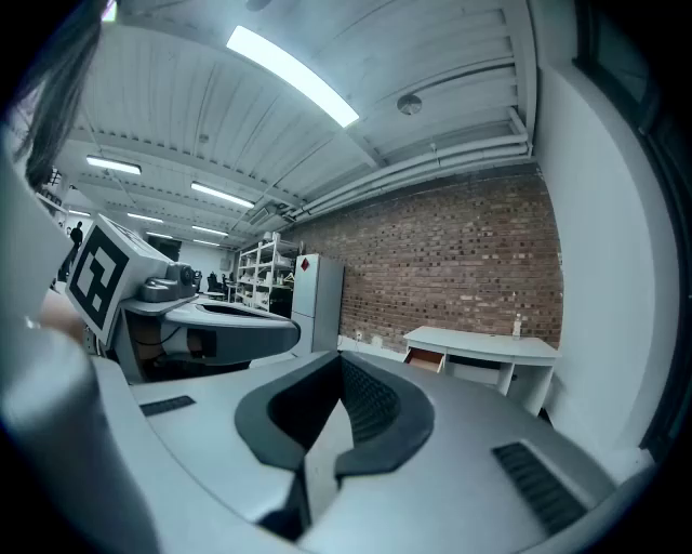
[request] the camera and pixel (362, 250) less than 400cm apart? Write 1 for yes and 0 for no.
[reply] 1
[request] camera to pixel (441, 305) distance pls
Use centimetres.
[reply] Roughly 158.0cm from the viewpoint.
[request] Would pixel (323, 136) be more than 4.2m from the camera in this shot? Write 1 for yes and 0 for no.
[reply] 0
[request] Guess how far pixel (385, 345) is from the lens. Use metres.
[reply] I'd say 1.940m.
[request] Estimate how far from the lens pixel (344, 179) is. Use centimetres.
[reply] Roughly 255.6cm from the viewpoint.
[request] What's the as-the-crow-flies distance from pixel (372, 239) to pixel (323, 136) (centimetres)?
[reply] Looks like 151.9cm.
